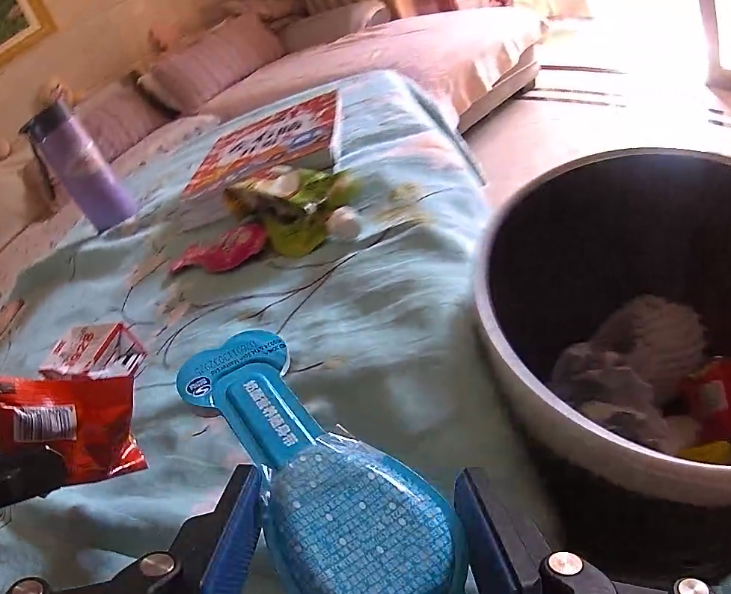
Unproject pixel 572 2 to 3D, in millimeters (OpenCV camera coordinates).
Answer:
(1475, -2188, 2599)

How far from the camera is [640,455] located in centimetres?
10.9

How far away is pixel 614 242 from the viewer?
24.8cm

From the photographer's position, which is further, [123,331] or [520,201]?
[123,331]

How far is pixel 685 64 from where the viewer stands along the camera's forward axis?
66.84 inches

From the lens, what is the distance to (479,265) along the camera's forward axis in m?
0.196

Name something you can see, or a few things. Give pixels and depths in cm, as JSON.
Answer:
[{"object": "bin", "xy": [683, 323], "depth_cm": 23.1}, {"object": "blue packet", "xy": [348, 502], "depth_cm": 9.9}]

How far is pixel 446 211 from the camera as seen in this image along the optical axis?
0.279 meters

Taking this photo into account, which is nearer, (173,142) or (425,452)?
(425,452)

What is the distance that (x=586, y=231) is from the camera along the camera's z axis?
9.64 inches

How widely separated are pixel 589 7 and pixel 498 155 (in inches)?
91.50

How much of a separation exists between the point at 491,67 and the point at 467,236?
145.8 centimetres

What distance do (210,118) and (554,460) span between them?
190.0cm

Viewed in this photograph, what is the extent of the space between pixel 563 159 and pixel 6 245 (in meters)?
2.312

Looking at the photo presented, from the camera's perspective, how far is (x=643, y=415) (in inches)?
7.73

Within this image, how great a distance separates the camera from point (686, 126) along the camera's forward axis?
1.249m

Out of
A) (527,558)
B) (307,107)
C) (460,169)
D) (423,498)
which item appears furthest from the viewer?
(307,107)

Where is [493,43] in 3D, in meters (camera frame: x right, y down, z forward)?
(0.449, -0.912, 1.418)
